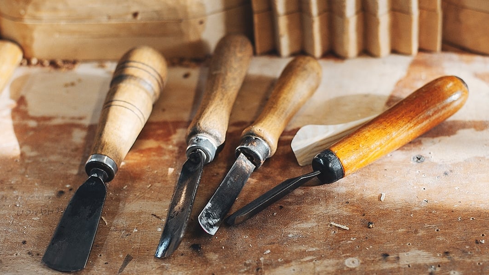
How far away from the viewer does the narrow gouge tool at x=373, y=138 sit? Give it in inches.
23 inches
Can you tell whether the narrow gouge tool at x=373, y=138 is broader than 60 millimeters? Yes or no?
no
